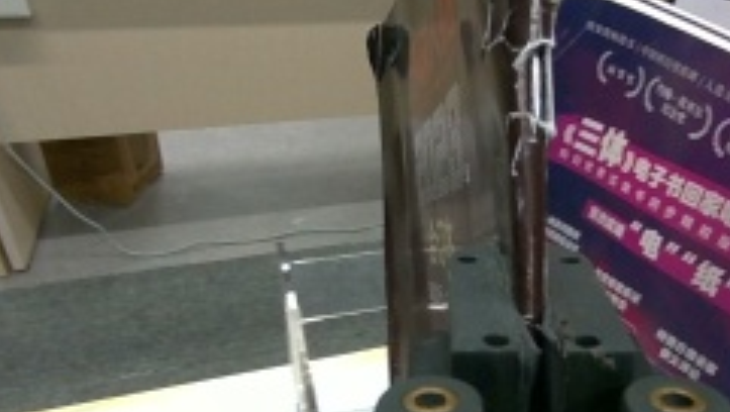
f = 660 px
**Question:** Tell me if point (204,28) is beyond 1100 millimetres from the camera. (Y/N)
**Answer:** Y

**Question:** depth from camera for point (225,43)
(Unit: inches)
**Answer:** I'd estimate 58.7 inches.

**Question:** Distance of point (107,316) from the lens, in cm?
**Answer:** 152.4 centimetres or so.

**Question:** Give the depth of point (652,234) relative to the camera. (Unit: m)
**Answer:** Approximately 0.256 metres.

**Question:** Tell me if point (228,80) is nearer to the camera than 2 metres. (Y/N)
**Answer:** Y

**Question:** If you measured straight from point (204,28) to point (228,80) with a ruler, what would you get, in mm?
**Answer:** Straight line: 121 millimetres.

